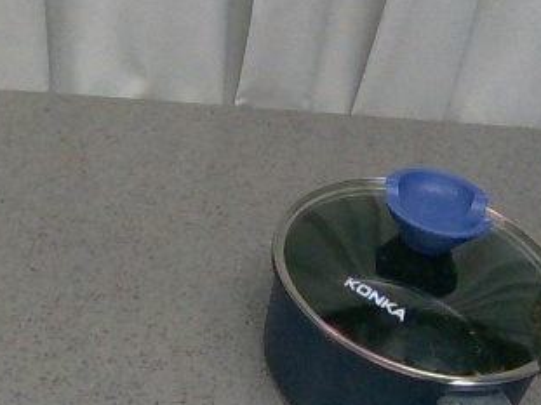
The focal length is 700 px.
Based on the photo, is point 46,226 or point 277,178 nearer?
point 46,226

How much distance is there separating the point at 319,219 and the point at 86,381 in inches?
6.95

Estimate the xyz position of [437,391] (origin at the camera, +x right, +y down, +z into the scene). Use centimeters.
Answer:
(8.1, 9.4, 36.2)

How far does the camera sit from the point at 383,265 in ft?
1.409

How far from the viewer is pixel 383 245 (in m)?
0.442

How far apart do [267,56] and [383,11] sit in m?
0.118

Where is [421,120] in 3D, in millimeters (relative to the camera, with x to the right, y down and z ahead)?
(158, -87, 765)

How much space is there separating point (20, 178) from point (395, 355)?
0.363 m

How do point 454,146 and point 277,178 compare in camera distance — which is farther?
point 454,146

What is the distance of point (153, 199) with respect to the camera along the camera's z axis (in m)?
0.582

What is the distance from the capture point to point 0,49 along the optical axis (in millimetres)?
672

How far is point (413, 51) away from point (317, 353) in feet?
1.366

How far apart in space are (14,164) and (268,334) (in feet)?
0.966

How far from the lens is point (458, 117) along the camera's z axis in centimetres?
77.2

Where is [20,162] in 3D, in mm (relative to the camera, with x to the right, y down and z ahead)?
(-223, -35, 596)

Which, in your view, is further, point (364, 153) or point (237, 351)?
point (364, 153)

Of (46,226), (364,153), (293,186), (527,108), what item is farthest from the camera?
(527,108)

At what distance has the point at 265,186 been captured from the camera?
0.621 m

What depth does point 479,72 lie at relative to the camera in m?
0.742

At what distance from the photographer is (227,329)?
0.474 meters

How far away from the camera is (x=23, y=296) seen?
466 mm

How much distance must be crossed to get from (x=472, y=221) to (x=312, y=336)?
4.22 inches

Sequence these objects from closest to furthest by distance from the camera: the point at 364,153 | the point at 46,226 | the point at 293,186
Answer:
the point at 46,226 → the point at 293,186 → the point at 364,153
